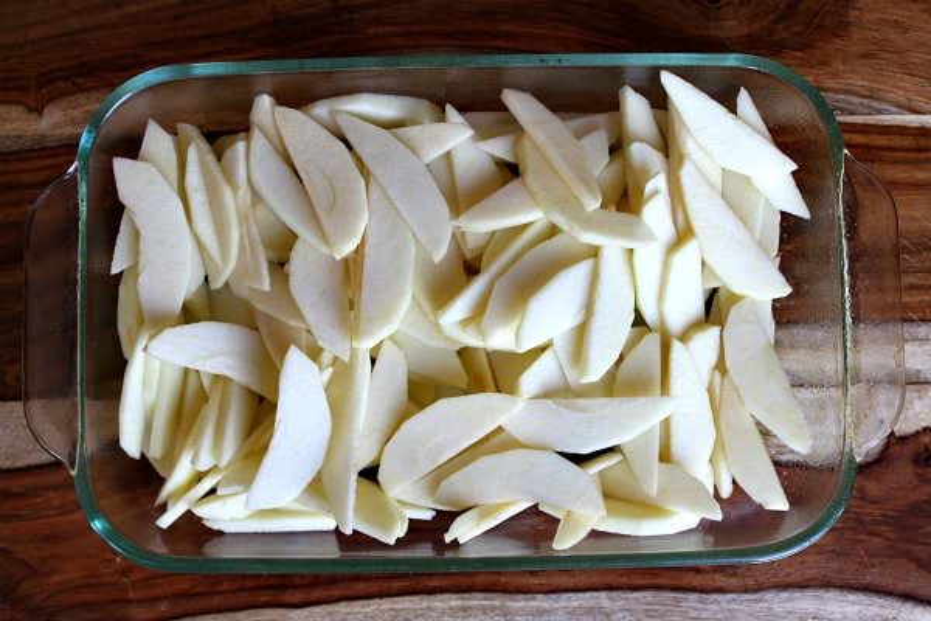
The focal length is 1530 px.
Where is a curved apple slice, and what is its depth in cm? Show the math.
Location: (585, 421)
Edges: (505, 429), (671, 412)
Apparent size = sqrt((671 - 505)^2 + (429 - 412)^2) = 167 px
Real size: about 7.4 cm
Depth = focal length * real size / apparent size = 1530 * 7.4 / 167 = 67.8 cm
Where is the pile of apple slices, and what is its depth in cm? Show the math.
Location: (460, 314)
Edges: (118, 320), (789, 289)
Apparent size = sqrt((789 - 118)^2 + (320 - 289)^2) = 672 px
Real size: about 30.1 cm
Depth = focal length * real size / apparent size = 1530 * 30.1 / 672 = 68.5 cm
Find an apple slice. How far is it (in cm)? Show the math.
Location: (345, 433)
Edges: (340, 530), (353, 348)
Apparent size = sqrt((353 - 340)^2 + (530 - 348)^2) = 182 px
Real size: about 8.0 cm
Depth = focal length * real size / apparent size = 1530 * 8.0 / 182 = 67.3 cm
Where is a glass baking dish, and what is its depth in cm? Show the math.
Location: (222, 98)
Edges: (30, 322), (899, 309)
Apparent size = sqrt((899 - 30)^2 + (322 - 309)^2) = 869 px
Real size: about 40.4 cm
Depth = focal length * real size / apparent size = 1530 * 40.4 / 869 = 71.1 cm
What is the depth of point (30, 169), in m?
0.767
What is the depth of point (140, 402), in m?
0.691
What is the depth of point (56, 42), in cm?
76.7
